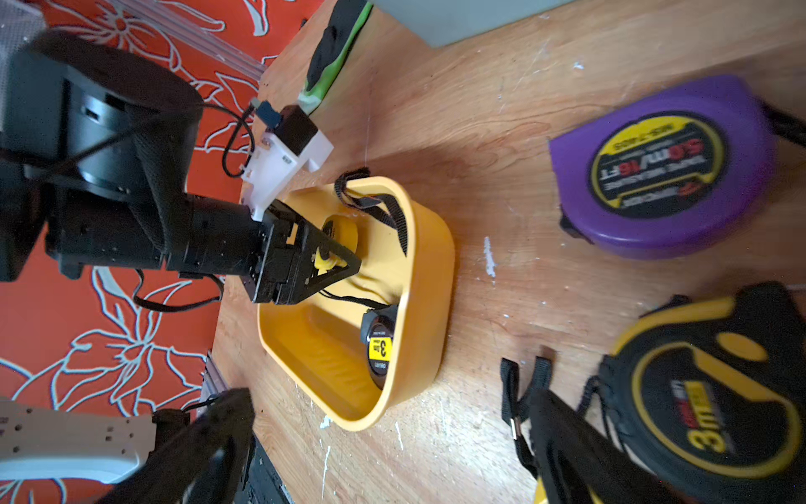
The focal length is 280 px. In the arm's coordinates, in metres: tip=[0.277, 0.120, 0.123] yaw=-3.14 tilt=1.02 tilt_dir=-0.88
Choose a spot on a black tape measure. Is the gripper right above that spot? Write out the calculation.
Black tape measure: pixel (703, 373)
Spot straight below the gripper: (512, 376)
Gap right in the picture: about 0.074 m
Gap up in the picture: about 0.010 m
Picture right, in the arm's axes = (cos(yaw), sin(yaw)) = (cos(-3.14), sin(-3.14)) = (-1.000, -0.002)
Picture up, in the arm's axes = (-sin(yaw), cos(yaw)) = (0.002, -1.000)
Move = gap right * picture right + gap up * picture up = 0.074 * (-1.000, -0.002) + 0.010 * (0.002, -1.000) = (-0.074, -0.010) m
New position = tip + move = (0.277, 0.120) + (-0.074, -0.010) = (0.203, 0.110) m
Length of the move = sqrt((-0.074)^2 + (-0.010)^2) = 0.075 m
Lined up (within 0.02 m)? 0.075 >= 0.02, so no
